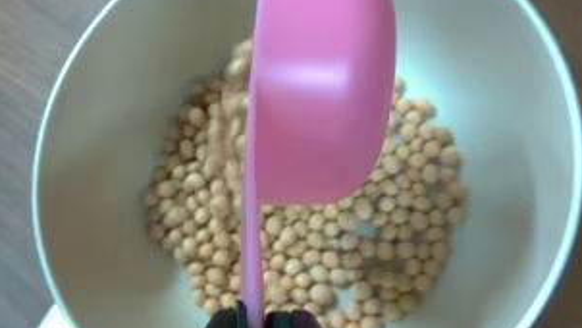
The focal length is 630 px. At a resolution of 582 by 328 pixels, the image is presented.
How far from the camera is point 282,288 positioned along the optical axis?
0.23 meters

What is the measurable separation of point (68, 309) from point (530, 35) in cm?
15.8

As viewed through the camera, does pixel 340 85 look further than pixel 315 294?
No

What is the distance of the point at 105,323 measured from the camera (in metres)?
0.20

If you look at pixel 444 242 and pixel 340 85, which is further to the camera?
pixel 444 242

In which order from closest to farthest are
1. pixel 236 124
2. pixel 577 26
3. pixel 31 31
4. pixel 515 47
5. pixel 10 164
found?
pixel 515 47, pixel 236 124, pixel 577 26, pixel 10 164, pixel 31 31

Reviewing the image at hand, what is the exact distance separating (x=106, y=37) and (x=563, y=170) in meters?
0.15

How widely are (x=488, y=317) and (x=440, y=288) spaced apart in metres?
0.04

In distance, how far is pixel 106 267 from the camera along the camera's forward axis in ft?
0.72

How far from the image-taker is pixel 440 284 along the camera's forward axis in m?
0.22

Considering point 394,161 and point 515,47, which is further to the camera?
point 394,161

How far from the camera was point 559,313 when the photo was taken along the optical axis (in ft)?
0.82

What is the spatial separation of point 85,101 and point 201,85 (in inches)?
2.09

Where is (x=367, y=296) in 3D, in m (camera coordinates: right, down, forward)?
(0.027, 0.046, 0.227)

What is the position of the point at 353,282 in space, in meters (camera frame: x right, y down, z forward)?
(0.022, 0.042, 0.231)

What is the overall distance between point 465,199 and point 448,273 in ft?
0.09

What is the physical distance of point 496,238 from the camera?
20.9 centimetres

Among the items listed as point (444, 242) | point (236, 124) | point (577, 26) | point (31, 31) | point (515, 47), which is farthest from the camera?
point (31, 31)

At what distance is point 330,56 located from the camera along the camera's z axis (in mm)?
121

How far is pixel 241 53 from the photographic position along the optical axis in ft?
0.84

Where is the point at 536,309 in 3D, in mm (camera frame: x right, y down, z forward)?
(60, 35, 158)

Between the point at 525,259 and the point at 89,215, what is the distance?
0.470 feet

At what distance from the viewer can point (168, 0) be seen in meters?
0.23
